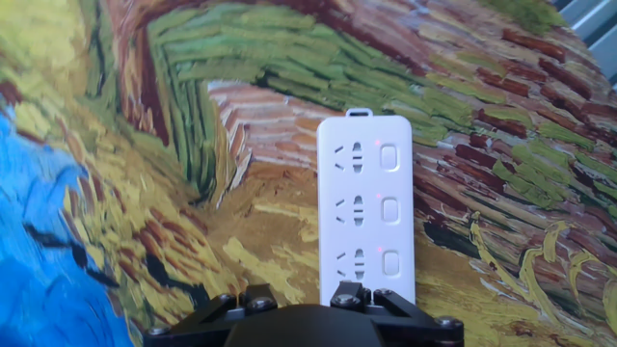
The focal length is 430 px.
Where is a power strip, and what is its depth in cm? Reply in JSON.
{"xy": [364, 165], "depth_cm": 33.8}
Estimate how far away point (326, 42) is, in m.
0.363
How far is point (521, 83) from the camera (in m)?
0.370
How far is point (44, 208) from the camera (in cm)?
35.7
